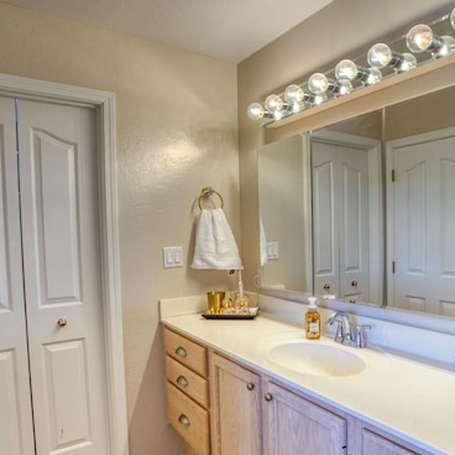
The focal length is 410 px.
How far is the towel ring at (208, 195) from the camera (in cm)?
230.2
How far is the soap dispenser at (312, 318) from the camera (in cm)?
176.7
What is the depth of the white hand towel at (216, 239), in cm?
224.8
